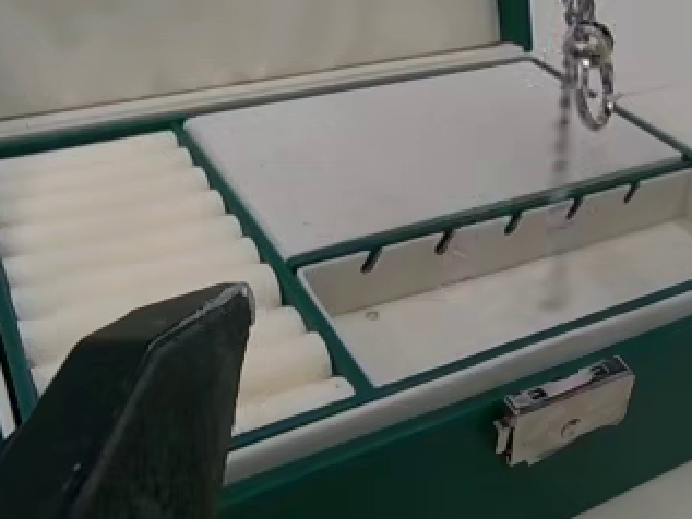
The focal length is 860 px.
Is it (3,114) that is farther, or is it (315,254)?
(3,114)

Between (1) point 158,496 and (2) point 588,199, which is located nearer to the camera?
(1) point 158,496

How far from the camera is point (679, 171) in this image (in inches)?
10.62

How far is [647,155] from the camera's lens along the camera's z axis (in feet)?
0.895

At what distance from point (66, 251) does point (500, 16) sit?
21.2cm

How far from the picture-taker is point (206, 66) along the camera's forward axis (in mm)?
321

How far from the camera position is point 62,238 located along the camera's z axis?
0.242m

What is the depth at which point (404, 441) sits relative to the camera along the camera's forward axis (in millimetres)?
176

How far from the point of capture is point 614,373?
19.1 cm

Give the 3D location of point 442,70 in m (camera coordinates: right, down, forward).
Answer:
(0.037, -0.073, 0.330)

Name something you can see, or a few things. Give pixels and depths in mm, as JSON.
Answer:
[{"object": "small metal clasp", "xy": [564, 411], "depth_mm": 187}]

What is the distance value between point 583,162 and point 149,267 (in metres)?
0.136

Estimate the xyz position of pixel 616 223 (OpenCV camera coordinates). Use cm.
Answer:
(8.4, -1.1, 26.4)

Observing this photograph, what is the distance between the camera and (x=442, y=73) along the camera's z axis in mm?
330

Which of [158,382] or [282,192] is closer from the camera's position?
[158,382]

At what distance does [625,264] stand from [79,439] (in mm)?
210

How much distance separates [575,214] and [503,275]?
0.100 feet

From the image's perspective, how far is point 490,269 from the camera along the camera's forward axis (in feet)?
0.821
